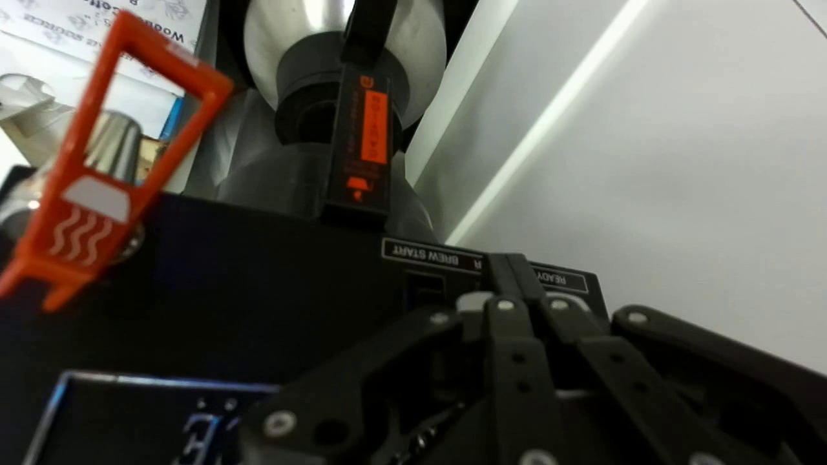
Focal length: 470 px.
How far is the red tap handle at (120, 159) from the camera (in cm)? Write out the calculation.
Actual size ≈ 6.7 cm
Endpoints: (45, 311), (177, 46)
Size in pixels = √((177 - 45)² + (311 - 46)²) = 296 px
Depth = focal length × actual size / size in pixels = 470 × 6.7 / 296 = 10.6 cm
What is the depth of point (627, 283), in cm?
28.6
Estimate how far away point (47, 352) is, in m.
0.117
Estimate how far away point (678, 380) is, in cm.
11.1
